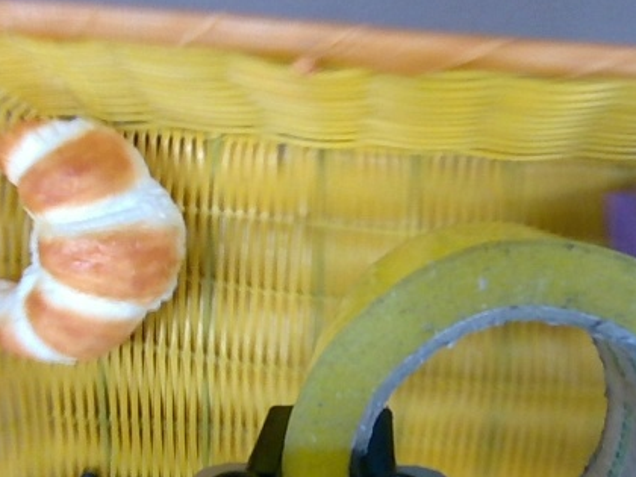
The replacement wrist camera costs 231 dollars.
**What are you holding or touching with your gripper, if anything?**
I'm gripping the side of a yellow roll of tape.

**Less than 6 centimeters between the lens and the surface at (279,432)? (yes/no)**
no

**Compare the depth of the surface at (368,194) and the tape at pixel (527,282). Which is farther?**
surface at (368,194)

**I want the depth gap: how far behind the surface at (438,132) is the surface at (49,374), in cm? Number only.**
4.6

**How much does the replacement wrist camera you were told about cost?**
The replacement wrist camera costs 231 dollars.

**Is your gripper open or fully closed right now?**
My gripper is partly open, with its jaws closed around the wall of something rather than against each other.

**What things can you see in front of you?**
I can see a roll of yellow tape, a croissant-shaped bread, a yellow woven basket, a bit of something purple at the right edge, and the dark tips of my gripper.

